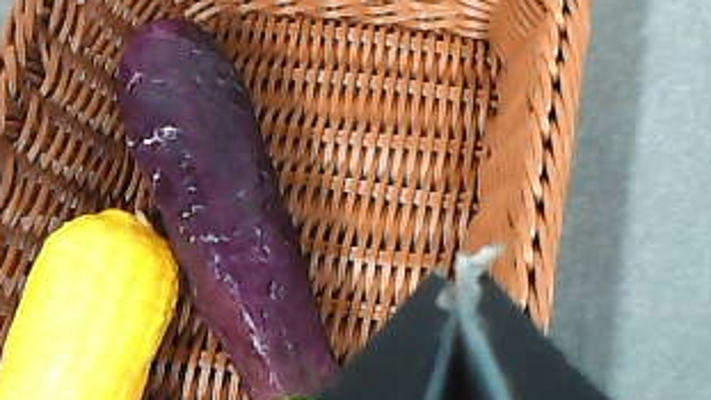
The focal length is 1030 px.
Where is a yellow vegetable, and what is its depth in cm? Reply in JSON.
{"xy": [76, 350], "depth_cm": 30.9}
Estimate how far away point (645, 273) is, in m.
0.362
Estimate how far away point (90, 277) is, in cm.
31.7
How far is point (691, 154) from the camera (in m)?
0.379
